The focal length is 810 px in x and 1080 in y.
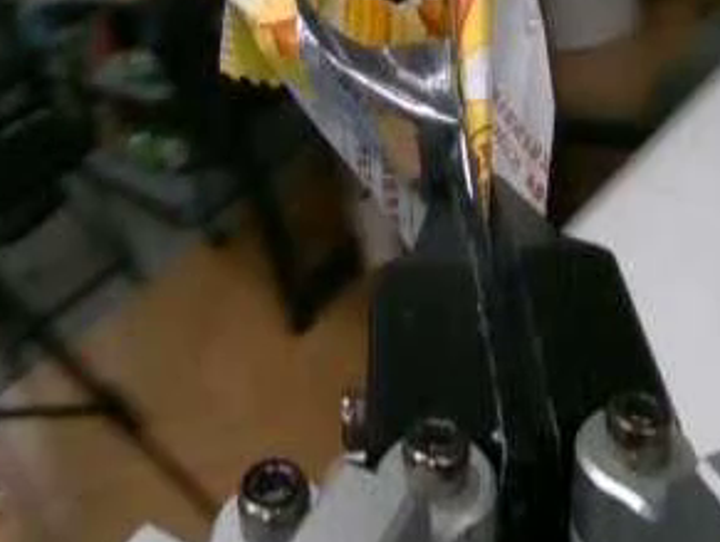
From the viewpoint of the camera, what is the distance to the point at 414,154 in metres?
0.150

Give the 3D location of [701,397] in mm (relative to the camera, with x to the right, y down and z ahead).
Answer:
(151, 41, 346)

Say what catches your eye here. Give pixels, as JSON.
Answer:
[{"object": "yellow wrapper", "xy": [461, 45]}]

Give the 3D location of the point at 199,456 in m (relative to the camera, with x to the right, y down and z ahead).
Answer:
(-0.357, 0.311, 1.840)

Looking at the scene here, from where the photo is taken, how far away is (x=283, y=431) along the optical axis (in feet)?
5.887

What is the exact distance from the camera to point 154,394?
2074mm

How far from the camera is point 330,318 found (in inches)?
80.11

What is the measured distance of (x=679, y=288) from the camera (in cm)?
40.0

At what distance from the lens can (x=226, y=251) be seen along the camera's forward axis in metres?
2.502

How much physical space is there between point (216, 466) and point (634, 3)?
5.949 ft

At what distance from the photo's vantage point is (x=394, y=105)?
151mm

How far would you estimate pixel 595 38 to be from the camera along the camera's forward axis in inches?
102.93
